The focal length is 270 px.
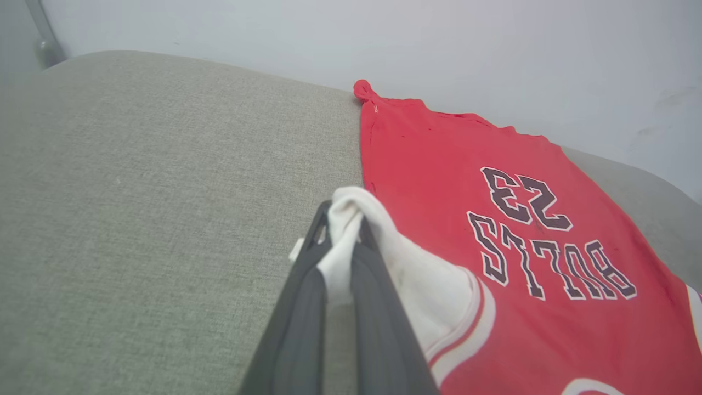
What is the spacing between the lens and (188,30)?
53.4cm

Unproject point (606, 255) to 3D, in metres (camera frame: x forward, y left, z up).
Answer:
(0.259, -0.262, -0.070)

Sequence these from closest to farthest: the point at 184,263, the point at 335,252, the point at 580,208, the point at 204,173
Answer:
1. the point at 335,252
2. the point at 184,263
3. the point at 204,173
4. the point at 580,208

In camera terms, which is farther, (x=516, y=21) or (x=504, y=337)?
(x=516, y=21)

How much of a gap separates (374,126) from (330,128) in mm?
56

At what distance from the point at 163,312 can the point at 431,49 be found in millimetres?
587

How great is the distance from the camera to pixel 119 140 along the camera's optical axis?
8.98 inches

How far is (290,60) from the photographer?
1.847ft

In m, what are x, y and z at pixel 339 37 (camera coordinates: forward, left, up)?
(0.528, 0.018, 0.299)

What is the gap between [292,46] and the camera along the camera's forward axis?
543mm

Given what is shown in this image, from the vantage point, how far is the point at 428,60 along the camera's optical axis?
1.795 ft

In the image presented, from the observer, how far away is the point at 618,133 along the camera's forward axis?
0.634 metres

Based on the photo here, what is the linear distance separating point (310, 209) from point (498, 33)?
53.5 cm

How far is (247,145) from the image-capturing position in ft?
0.842

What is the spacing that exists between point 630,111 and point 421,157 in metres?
0.666

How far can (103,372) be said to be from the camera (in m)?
0.124

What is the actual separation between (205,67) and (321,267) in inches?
15.76

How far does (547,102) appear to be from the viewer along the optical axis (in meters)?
0.594

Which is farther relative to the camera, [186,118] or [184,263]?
[186,118]

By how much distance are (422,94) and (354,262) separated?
0.596m

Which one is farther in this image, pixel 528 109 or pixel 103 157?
pixel 528 109

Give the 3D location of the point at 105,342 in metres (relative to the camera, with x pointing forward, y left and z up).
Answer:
(0.132, 0.127, -0.081)

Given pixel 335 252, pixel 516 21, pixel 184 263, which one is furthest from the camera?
pixel 516 21
